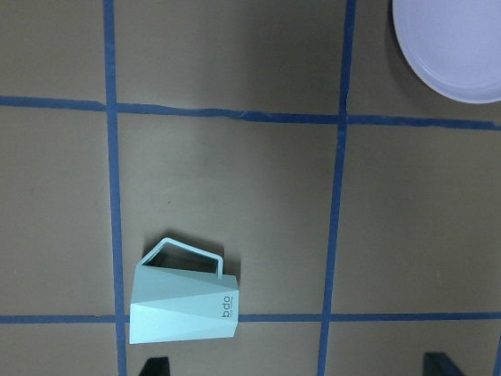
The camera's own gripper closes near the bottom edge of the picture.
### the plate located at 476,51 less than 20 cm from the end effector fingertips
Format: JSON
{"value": false}

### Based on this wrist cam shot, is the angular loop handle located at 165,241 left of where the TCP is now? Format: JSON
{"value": true}

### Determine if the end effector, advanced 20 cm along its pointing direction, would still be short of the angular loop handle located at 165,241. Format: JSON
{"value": true}

